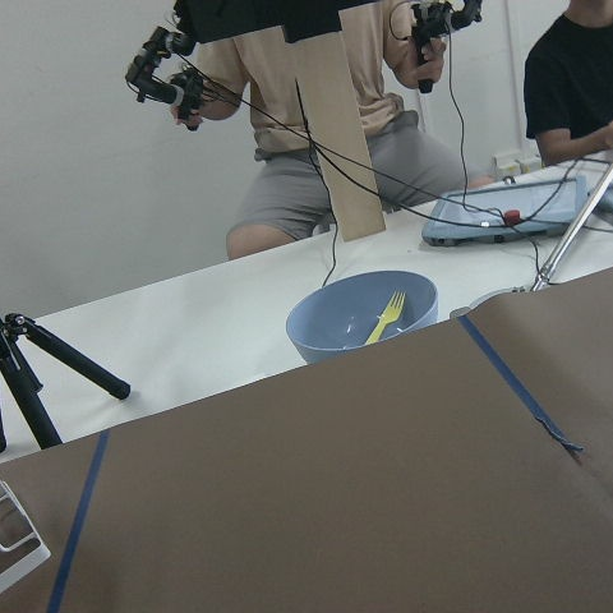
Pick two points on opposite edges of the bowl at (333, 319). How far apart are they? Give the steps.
Real size ≈ 19.6 cm
Opposite edges: (287, 334), (434, 286)
Apparent size = √((434 − 287)² + (334 − 286)²) = 155 px
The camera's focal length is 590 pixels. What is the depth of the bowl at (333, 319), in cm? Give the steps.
Distance = focal length × real size ÷ apparent size = 590 × 19.6 ÷ 155 = 74.6 cm
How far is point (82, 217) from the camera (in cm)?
225.2
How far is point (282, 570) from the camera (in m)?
0.418
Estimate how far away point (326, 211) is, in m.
1.423
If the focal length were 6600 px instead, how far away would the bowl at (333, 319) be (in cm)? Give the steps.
Distance = focal length × real size ÷ apparent size = 6600 × 19.6 ÷ 155 = 834.6 cm
